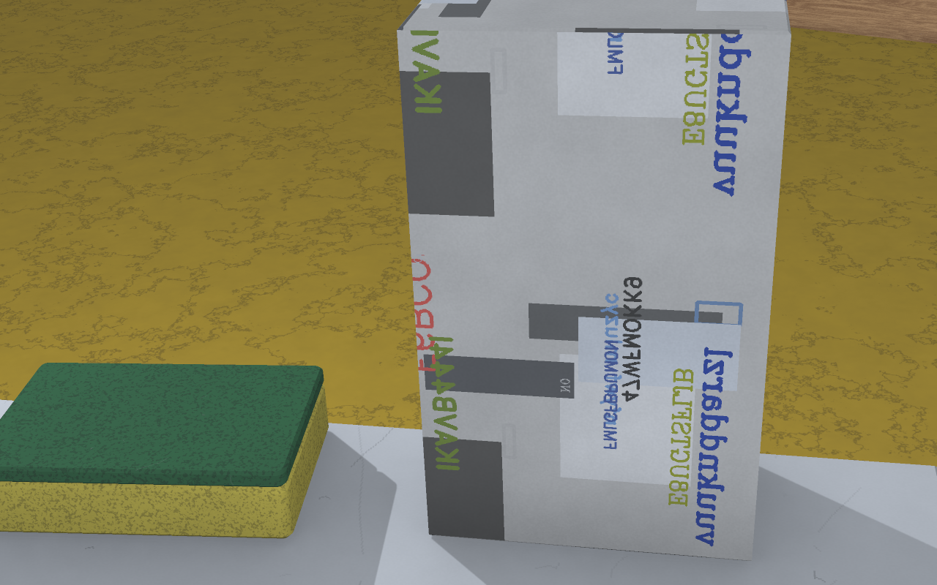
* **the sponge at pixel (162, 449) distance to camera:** 43.3 cm
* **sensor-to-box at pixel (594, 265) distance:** 37.5 cm
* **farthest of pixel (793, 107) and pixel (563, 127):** Pixel (793, 107)
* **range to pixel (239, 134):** 295.2 cm
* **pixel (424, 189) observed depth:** 37.4 cm
